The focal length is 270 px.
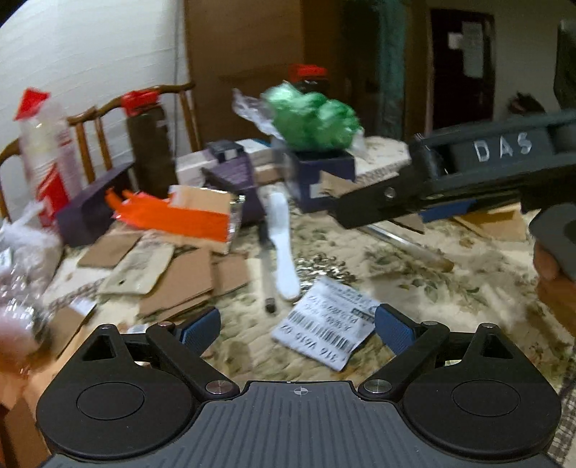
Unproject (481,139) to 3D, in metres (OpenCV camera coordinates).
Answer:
(0.055, -0.031, 0.063)

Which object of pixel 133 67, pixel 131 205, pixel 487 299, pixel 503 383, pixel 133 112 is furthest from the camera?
pixel 133 67

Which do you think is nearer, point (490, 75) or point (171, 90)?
point (171, 90)

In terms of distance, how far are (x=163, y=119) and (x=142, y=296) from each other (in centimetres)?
28.4

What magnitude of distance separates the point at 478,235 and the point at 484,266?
2.02 inches

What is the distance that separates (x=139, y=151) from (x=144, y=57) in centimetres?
102.9

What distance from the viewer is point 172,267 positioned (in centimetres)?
21.5

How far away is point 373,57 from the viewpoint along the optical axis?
0.810 meters

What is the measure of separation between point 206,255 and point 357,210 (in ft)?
0.446

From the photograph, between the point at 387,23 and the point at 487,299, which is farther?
the point at 387,23

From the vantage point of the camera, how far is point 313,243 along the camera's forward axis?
24.4cm

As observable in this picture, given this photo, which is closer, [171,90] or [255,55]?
[255,55]

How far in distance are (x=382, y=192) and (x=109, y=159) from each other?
110.8cm

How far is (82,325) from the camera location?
16.5cm

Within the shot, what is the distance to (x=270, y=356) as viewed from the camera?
153mm

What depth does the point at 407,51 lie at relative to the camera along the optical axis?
0.897m

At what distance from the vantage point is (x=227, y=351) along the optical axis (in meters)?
0.156

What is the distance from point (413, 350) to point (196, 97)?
143.6 cm

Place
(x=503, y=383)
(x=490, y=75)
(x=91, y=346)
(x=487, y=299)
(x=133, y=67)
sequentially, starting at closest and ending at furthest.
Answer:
(x=503, y=383), (x=91, y=346), (x=487, y=299), (x=133, y=67), (x=490, y=75)

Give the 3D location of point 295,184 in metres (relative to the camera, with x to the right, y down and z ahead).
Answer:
(-0.004, -0.064, 0.286)

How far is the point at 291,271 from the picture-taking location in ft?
0.695

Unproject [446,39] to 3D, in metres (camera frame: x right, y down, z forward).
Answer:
(1.615, -2.243, 1.968)

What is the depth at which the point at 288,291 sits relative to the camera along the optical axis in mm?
196
